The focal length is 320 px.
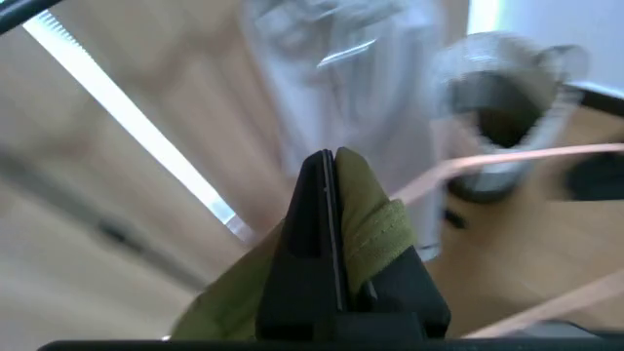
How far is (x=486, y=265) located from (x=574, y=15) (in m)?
0.97

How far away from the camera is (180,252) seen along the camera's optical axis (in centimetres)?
94.7

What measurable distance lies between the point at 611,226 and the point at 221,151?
127.1 centimetres

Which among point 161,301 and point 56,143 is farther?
point 161,301

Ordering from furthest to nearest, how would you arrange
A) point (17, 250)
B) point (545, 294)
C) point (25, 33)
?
point (545, 294)
point (17, 250)
point (25, 33)

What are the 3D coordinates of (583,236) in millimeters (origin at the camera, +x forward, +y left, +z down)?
(1043, -913, 205)

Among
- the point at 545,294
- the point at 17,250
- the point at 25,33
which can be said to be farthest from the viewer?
the point at 545,294

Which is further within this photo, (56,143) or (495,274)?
(495,274)

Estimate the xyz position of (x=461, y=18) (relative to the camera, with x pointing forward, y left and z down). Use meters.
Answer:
(1.200, -0.581, -0.599)

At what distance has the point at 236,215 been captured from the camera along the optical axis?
1.02m

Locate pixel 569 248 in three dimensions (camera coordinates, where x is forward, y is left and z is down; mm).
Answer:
(1036, -862, 243)

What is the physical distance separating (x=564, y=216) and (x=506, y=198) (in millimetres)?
182

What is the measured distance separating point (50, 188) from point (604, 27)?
5.705 ft

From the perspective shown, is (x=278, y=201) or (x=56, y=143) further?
(x=278, y=201)

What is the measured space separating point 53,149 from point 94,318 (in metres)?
0.54

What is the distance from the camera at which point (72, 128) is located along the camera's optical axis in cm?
59.6

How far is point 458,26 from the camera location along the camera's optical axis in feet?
4.01

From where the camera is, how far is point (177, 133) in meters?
0.74

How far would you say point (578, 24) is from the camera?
3.808 ft

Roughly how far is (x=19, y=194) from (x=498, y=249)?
133.4cm

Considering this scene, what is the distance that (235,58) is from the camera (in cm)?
73.7

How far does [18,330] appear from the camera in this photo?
0.75m

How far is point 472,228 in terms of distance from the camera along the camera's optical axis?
1.16m
